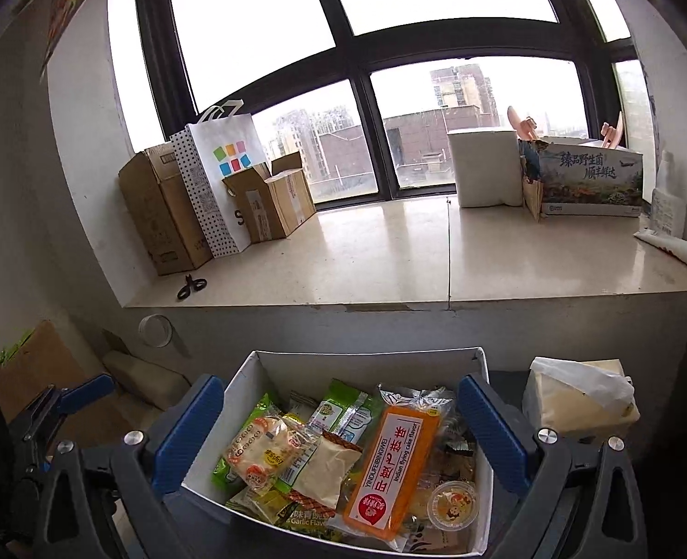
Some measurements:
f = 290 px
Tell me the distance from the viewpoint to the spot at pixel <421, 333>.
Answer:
37.2 cm
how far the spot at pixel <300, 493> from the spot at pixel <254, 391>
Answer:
16.4 cm
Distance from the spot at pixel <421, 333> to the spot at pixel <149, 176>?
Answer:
78.2 cm
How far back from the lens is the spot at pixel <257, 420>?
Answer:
28.7 cm
